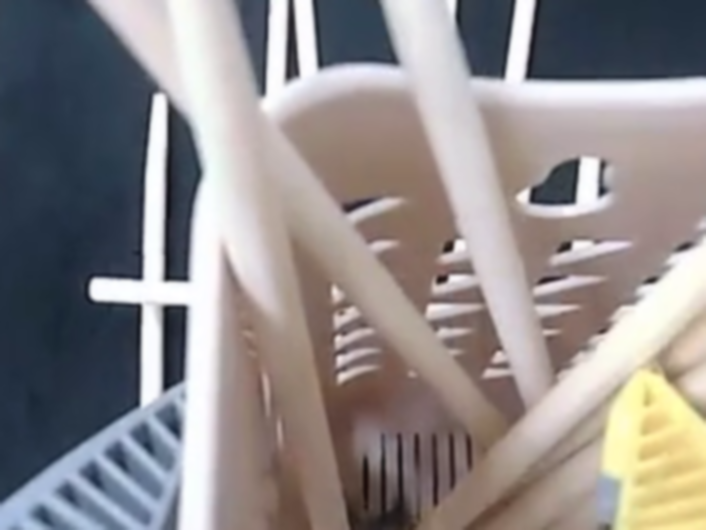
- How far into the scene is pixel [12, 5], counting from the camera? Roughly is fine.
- 26cm
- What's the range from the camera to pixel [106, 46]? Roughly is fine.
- 26cm
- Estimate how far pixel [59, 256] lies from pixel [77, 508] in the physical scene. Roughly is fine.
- 15cm
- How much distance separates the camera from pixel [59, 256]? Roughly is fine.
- 25cm
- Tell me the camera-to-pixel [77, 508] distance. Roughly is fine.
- 10cm
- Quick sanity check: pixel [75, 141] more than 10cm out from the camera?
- yes
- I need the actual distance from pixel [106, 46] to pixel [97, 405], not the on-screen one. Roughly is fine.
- 9cm
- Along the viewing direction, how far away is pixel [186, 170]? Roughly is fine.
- 25cm
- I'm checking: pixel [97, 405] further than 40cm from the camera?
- no
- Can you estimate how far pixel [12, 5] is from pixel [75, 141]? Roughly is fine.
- 4cm
